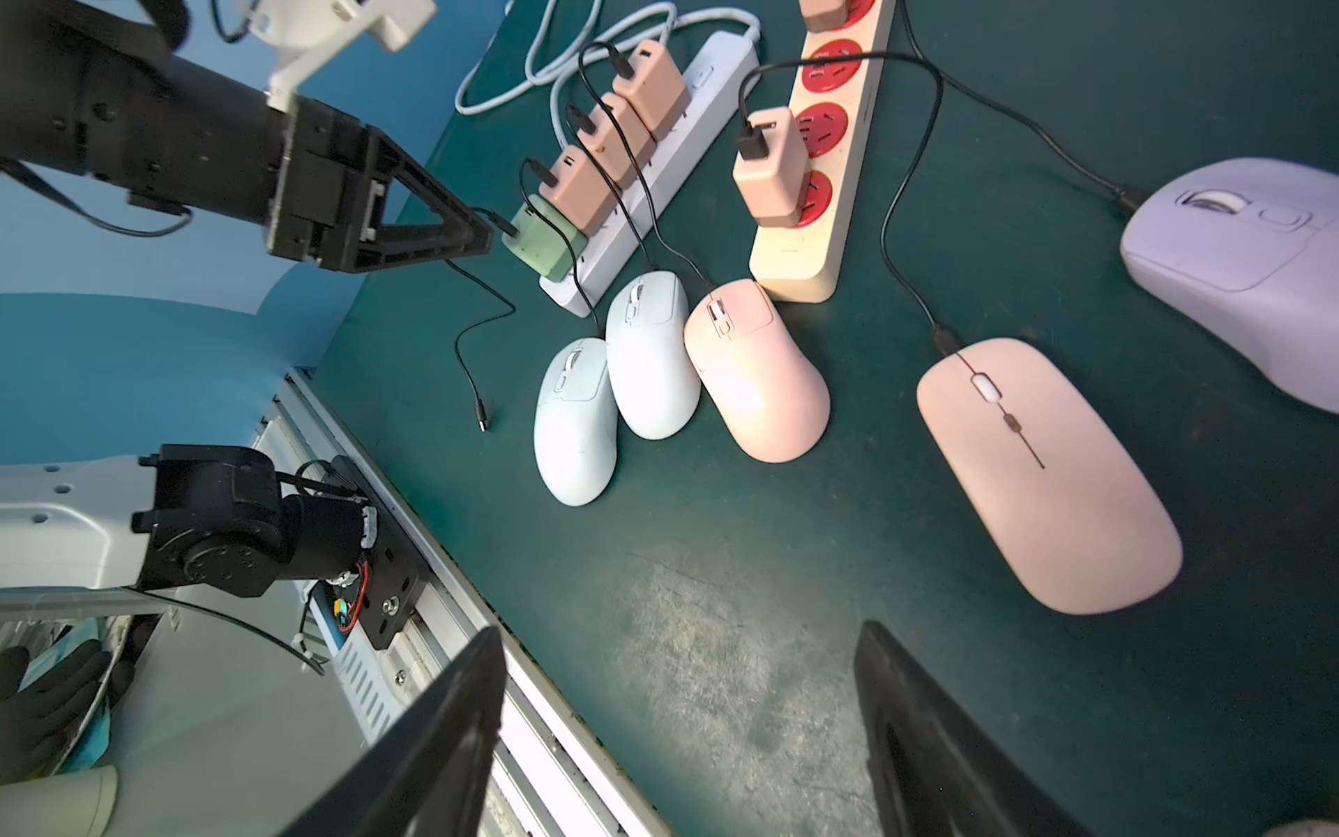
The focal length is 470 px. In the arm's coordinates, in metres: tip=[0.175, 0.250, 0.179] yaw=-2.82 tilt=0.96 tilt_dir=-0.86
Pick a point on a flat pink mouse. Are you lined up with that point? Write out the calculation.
Flat pink mouse: pixel (1042, 469)
Going straight down, the gripper lands at: (832, 634)
Error right in the image ~ 0.096 m
Error up in the image ~ 0.062 m
Image right, in the arm's axes = (cos(yaw), sin(yaw)) = (cos(-2.82), sin(-2.82)) = (-0.949, -0.316)
Image up, in the arm's axes = (-sin(yaw), cos(yaw)) = (0.316, -0.949)
Move = error right * image right + error up * image up = 0.096 * (-0.949, -0.316) + 0.062 * (0.316, -0.949) = (-0.072, -0.089) m
Goal = tip + move = (0.175, 0.250) + (-0.072, -0.089) = (0.103, 0.161) m
Length of the move = sqrt((-0.072)**2 + (-0.089)**2) = 0.114 m
Lined up (within 0.02 m)? 0.114 >= 0.02, so no
